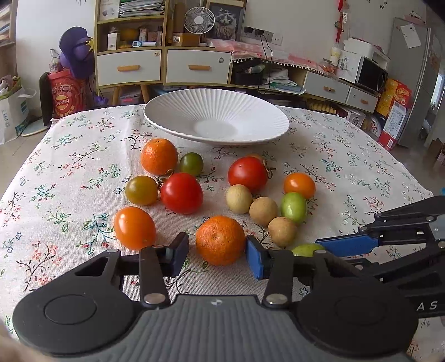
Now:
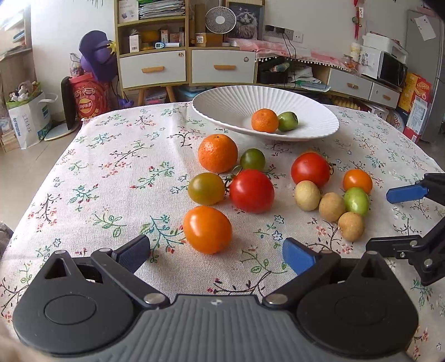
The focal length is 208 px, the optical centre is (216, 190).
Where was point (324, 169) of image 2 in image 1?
[261, 173]
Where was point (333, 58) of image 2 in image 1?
[310, 62]
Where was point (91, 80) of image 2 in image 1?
[69, 77]
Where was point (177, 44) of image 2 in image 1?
[154, 44]
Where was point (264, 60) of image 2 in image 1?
[239, 61]
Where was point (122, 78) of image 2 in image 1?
[98, 76]
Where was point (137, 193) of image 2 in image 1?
[86, 193]
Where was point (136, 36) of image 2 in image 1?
[115, 34]
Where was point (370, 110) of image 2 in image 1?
[346, 114]
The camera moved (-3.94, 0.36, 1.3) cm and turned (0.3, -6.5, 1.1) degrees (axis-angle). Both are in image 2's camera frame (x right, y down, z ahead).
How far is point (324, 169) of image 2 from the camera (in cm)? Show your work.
Same point in image 1: (261, 173)
Lens distortion: too large to triangulate
Depth: about 17.9 cm
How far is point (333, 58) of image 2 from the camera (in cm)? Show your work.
Same point in image 1: (310, 62)
Lens distortion: too large to triangulate
Depth: about 103.5 cm
